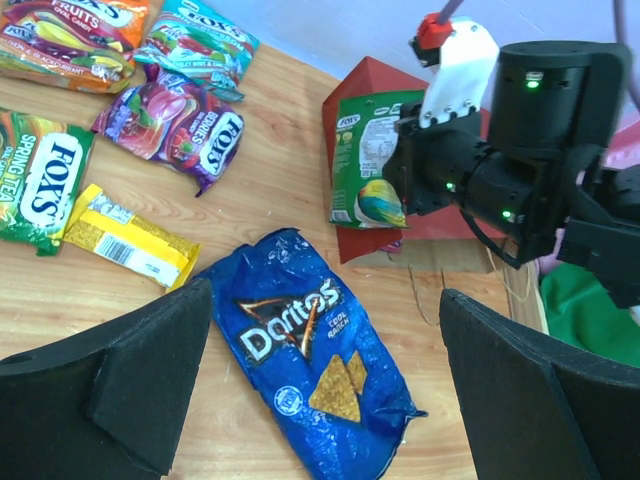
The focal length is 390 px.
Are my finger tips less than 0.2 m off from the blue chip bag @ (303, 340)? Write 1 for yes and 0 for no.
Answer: 0
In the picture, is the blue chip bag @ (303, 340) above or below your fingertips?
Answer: below
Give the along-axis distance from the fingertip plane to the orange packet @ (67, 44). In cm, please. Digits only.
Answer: 33.3
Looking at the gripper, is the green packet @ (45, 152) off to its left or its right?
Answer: left
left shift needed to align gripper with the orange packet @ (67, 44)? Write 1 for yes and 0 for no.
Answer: 1
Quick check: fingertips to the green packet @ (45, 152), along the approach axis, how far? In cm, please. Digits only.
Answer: 20.9
